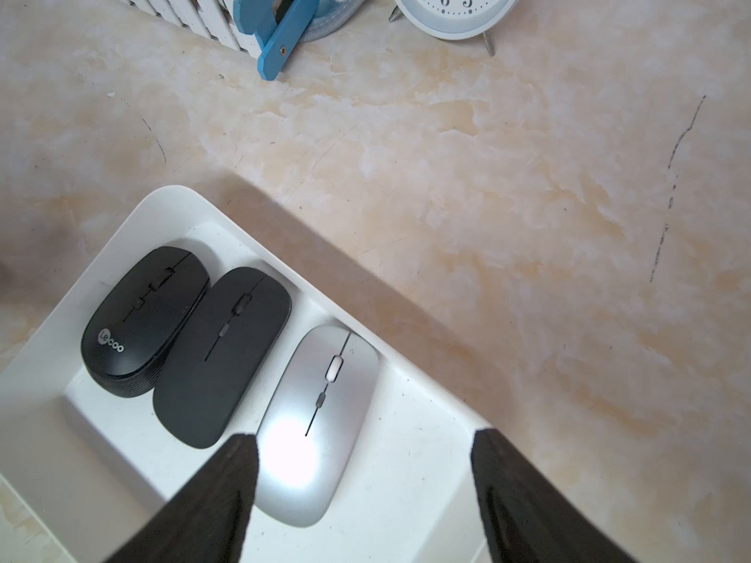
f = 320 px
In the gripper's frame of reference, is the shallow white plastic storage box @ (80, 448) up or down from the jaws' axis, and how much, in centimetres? down: 10.7 cm
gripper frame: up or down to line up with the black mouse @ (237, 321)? down
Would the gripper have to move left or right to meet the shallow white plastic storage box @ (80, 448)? left
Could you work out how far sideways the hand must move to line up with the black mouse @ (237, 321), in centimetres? left: 7.9 cm
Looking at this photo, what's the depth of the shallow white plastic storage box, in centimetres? about 21.7 cm
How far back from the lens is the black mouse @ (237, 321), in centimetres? about 20.1 cm
